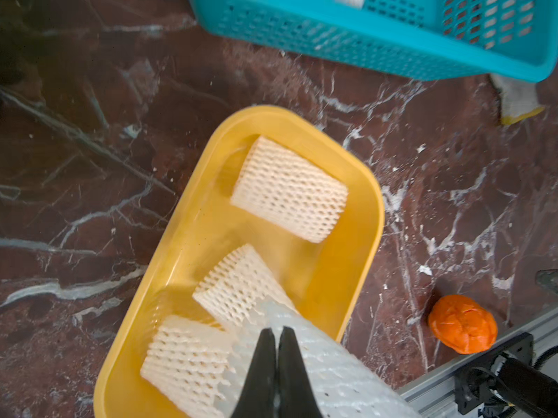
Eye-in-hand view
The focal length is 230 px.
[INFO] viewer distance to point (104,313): 197 mm
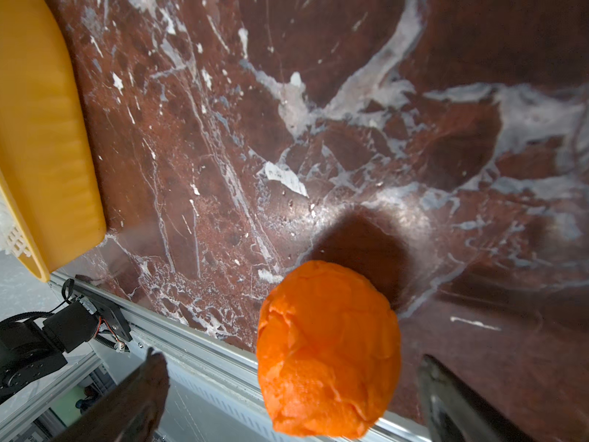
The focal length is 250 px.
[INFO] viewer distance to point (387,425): 170 mm
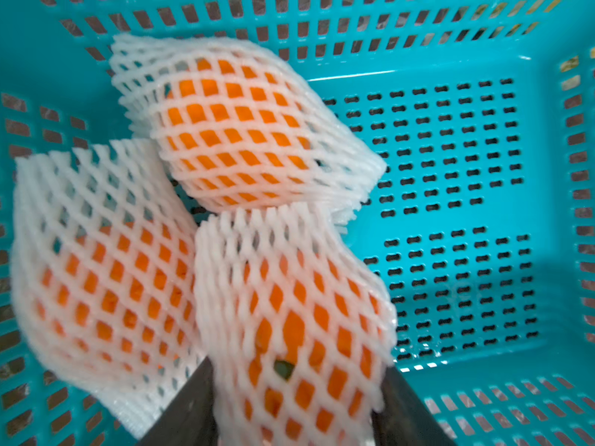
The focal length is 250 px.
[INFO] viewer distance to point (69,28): 113 mm
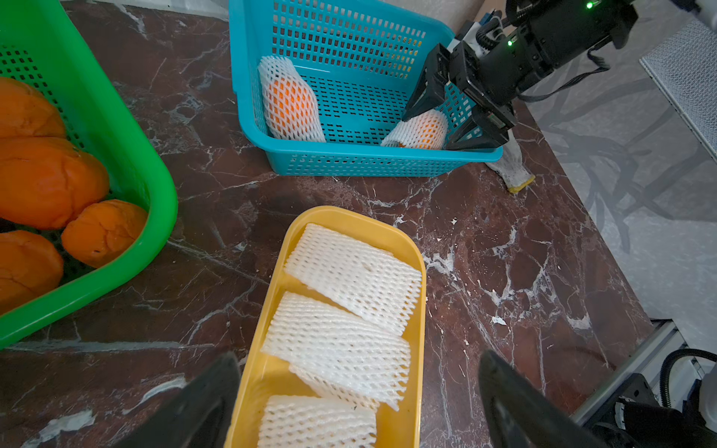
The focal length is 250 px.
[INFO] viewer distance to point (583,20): 223 mm
